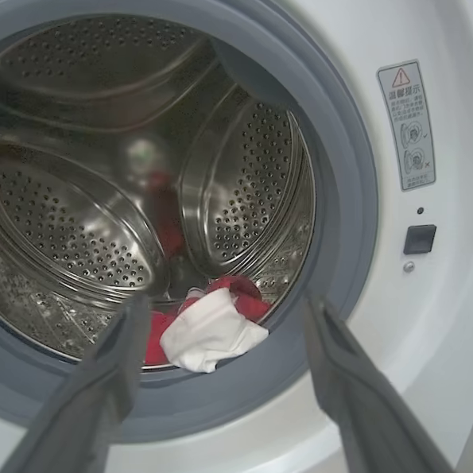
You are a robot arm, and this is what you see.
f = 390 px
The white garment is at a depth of 14.6 inches.
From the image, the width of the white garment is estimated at 2.4 inches.
